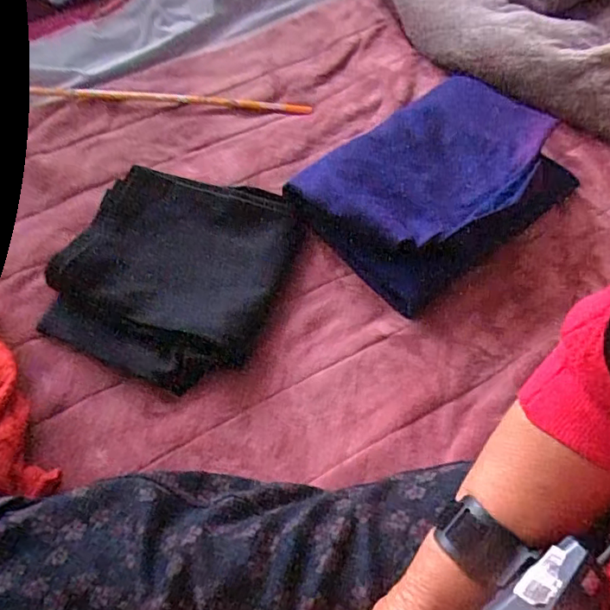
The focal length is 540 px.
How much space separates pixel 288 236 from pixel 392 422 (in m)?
0.257

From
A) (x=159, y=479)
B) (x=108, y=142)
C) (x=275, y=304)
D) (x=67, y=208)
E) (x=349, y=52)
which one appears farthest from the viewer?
(x=349, y=52)

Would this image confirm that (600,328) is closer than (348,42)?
Yes

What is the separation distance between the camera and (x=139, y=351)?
1.931ft

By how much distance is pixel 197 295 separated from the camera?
2.026ft

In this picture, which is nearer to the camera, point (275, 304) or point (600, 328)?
point (600, 328)

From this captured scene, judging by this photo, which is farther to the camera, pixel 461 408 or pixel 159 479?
pixel 461 408

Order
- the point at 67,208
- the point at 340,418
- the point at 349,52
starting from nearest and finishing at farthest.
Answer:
the point at 340,418 → the point at 67,208 → the point at 349,52

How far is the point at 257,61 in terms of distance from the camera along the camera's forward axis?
88.2 centimetres

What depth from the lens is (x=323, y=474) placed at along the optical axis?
1.723 ft

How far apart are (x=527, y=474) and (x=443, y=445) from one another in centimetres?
22.2

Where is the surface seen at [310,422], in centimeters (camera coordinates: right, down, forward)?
(0.6, 12.2, 55.9)

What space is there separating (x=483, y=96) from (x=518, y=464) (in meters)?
0.571

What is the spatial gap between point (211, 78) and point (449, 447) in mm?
682

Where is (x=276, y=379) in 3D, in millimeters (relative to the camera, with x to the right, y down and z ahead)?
(-30, 80, 581)

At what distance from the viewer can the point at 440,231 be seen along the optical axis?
60.3 centimetres

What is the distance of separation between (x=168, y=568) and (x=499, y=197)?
52.9 cm

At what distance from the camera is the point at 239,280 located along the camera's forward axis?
0.635 metres

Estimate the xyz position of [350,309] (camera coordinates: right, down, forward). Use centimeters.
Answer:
(5.3, 0.6, 63.4)

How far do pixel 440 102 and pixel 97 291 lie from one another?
0.510 metres

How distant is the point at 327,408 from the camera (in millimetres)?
570

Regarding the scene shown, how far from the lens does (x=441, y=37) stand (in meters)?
0.829

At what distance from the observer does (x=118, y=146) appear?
2.567ft
